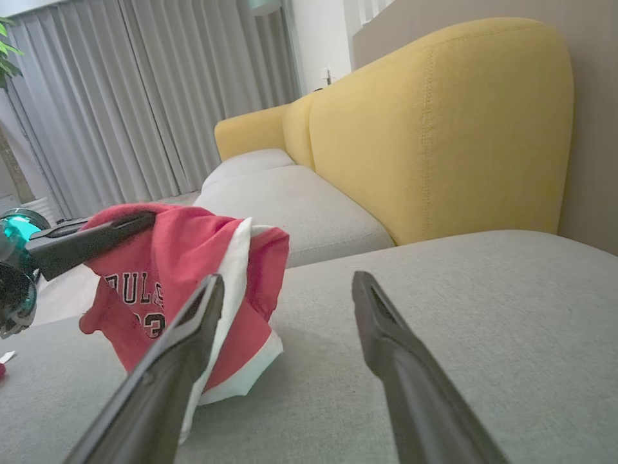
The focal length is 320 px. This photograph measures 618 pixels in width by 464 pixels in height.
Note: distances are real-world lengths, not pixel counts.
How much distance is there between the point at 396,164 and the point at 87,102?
3809 millimetres

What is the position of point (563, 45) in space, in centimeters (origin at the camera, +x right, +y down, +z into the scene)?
(42.0, -30.8, 56.3)

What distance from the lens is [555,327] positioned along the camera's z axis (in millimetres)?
279

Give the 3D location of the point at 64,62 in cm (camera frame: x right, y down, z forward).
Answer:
(-248.7, -173.0, 311.5)

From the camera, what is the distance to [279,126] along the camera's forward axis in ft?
9.17

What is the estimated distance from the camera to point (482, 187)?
60.2 cm

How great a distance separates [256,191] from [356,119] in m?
0.41

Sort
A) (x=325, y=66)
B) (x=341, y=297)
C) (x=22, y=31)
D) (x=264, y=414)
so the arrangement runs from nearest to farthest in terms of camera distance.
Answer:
(x=264, y=414), (x=341, y=297), (x=325, y=66), (x=22, y=31)

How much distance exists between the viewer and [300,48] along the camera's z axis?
300.5 cm

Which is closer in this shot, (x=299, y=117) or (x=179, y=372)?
(x=179, y=372)

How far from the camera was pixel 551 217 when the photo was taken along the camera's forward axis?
2.124 ft

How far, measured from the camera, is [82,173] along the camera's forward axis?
343.4 centimetres

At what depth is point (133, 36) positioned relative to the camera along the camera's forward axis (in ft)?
10.42

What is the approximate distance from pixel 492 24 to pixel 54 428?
31.59 inches

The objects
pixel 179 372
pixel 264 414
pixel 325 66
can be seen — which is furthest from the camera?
pixel 325 66

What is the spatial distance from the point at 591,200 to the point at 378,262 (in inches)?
18.13

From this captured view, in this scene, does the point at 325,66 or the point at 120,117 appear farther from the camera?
the point at 120,117

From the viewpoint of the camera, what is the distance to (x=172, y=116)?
3.45 m

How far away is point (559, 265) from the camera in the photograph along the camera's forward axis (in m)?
0.38

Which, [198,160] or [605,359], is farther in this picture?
[198,160]

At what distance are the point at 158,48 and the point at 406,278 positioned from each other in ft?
12.53

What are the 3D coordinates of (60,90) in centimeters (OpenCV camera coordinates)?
(-258.3, -148.0, 317.1)

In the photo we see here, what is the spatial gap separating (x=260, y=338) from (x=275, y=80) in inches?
146.77
